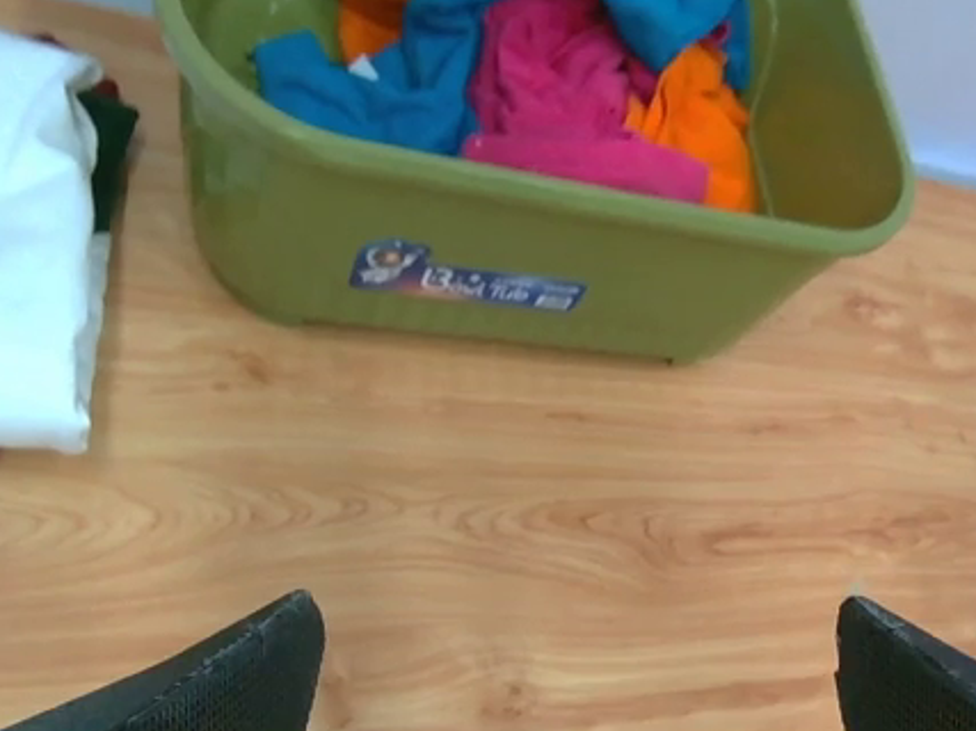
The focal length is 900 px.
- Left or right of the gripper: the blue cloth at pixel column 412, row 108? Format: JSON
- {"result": "left"}
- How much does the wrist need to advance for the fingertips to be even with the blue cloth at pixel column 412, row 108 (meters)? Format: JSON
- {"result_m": 0.408}
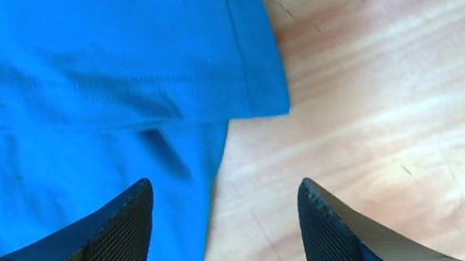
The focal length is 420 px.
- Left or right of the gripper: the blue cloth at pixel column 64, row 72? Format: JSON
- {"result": "left"}
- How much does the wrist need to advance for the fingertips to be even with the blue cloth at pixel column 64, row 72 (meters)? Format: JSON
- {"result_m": 0.059}
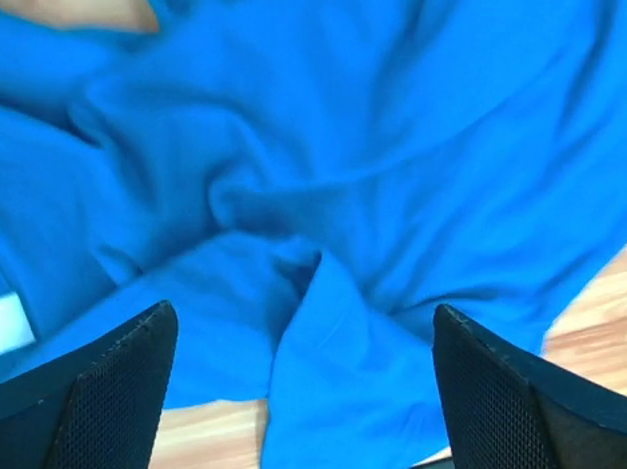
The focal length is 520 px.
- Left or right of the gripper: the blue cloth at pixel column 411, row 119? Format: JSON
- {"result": "right"}
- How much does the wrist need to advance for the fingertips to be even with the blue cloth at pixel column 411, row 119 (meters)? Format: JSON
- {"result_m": 0.140}
